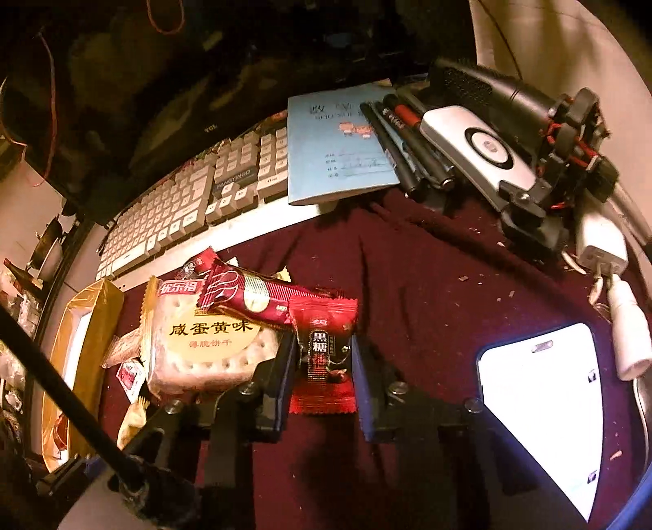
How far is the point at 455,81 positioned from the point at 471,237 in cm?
13.1

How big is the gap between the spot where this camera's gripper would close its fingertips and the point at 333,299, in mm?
24

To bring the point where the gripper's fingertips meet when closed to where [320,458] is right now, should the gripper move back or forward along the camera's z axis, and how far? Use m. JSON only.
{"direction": "back", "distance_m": 0.030}

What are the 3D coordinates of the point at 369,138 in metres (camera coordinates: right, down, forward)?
(0.039, -0.115, 0.187)

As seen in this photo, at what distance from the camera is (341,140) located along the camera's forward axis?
191 mm

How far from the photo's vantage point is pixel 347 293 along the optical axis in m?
0.146

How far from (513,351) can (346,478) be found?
97mm

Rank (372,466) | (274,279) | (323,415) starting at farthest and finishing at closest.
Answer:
(274,279)
(323,415)
(372,466)

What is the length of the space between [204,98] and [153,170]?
14.8 centimetres

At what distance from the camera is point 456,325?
4.44 inches

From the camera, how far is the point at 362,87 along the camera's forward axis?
8.83 inches

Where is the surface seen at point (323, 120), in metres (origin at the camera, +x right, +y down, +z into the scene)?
(0.000, -0.148, 0.208)

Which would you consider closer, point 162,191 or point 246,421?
point 246,421

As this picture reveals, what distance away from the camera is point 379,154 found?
17.7cm

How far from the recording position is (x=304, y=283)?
0.162m

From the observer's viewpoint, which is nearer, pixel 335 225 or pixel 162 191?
pixel 335 225

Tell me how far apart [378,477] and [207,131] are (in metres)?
0.383

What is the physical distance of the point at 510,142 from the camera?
123 millimetres

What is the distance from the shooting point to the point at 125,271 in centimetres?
28.6

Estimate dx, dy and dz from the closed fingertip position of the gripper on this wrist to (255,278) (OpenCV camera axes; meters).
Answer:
(-0.039, -0.035, 0.008)

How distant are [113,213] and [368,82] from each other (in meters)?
0.487

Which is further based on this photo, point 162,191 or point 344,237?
point 162,191

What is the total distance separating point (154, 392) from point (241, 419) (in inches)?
3.08

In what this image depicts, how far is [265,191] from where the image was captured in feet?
0.689

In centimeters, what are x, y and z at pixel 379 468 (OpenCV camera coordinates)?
(2.6, 8.8, 8.8)

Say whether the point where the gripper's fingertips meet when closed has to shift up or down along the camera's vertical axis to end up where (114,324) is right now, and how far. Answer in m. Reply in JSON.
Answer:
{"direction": "down", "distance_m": 0.024}

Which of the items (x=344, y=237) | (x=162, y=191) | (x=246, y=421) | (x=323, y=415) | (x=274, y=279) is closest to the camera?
(x=246, y=421)
